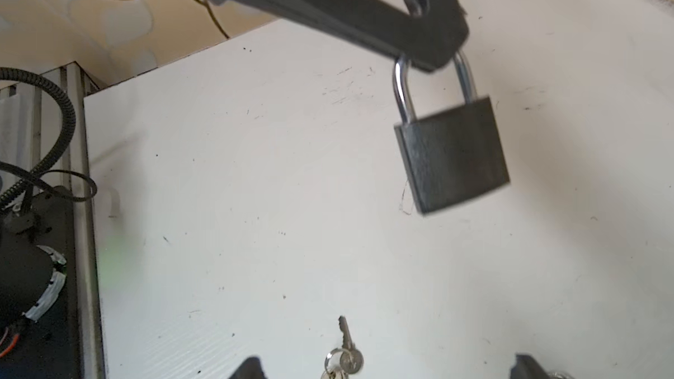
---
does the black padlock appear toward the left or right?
Right
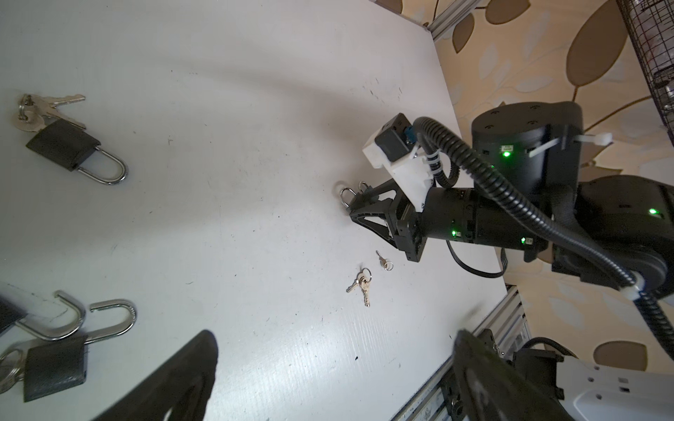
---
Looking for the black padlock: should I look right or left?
Left
